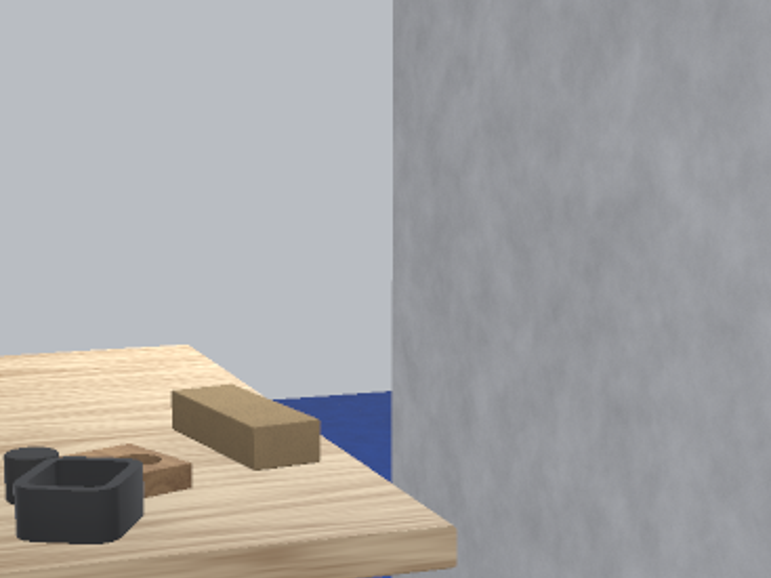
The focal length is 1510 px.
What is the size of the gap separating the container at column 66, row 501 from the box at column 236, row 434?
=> 128 mm
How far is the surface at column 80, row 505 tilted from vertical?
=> 0 deg
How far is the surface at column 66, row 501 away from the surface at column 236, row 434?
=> 230 mm
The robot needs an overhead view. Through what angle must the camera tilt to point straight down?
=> 82 deg
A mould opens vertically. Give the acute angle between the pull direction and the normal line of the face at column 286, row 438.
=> 90 deg
